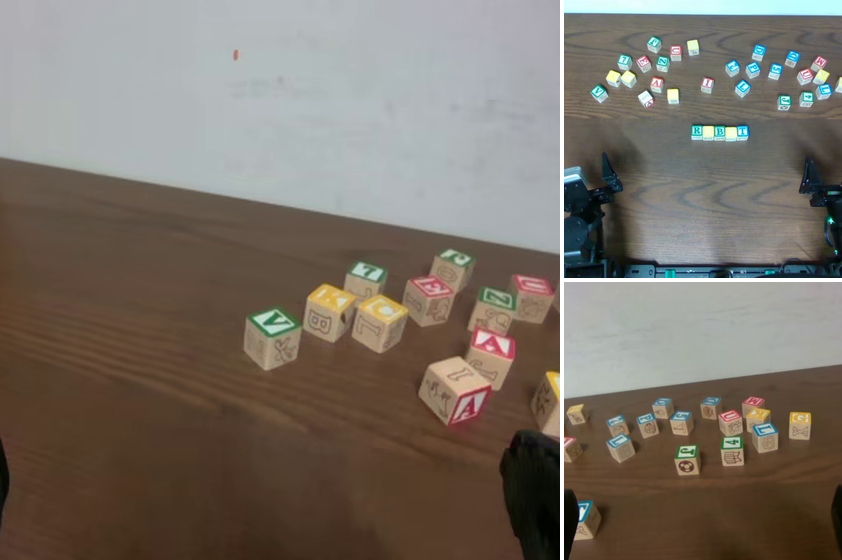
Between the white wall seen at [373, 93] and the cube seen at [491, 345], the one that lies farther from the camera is the white wall.
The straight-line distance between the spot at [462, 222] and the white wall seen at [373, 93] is 7.1 inches.
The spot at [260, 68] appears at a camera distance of 22.2 inches.
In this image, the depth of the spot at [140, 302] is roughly 16.6 inches.
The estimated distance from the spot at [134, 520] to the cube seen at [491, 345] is 10.4 inches.
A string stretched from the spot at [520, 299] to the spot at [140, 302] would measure 12.9 inches.
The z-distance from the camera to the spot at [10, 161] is 26.4 inches.
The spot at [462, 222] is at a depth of 23.6 inches.
